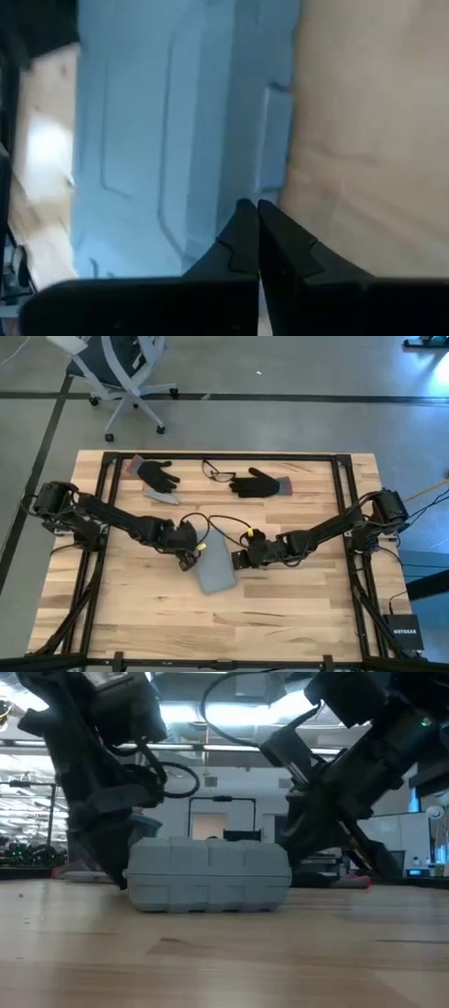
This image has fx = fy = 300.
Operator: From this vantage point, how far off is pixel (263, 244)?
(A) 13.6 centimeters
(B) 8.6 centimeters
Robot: B
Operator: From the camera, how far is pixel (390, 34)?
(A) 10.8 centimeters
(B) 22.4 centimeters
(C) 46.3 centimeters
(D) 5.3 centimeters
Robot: A
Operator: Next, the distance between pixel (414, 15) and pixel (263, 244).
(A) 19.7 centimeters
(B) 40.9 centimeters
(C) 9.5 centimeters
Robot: C
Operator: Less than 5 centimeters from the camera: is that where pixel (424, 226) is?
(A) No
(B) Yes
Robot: A
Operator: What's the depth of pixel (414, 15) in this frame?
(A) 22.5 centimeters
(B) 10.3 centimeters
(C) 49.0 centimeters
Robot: B
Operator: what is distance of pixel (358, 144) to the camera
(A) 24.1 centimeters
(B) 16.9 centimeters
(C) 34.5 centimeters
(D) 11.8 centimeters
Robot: D
